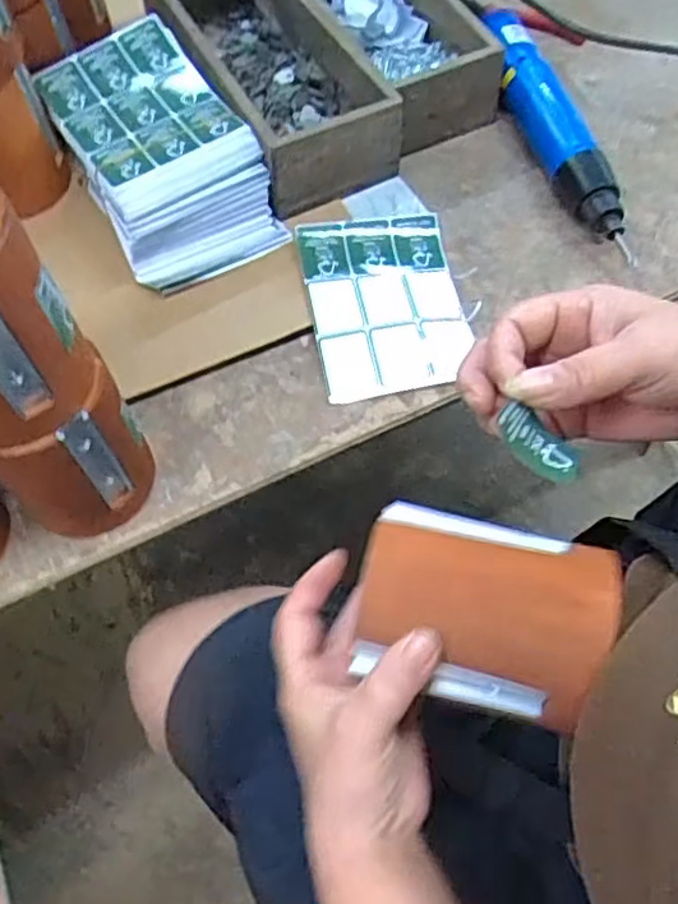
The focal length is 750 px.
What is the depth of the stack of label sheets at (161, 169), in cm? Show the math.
Edge pixels: (105, 37), (229, 271)
Actual size ~ 18.9 cm
Apparent size = sqrt((229 - 105)**2 + (271 - 37)**2) = 265 px
Distance from the camera = focal length * actual size / apparent size = 750 * 18.9 / 265 = 53.5 cm
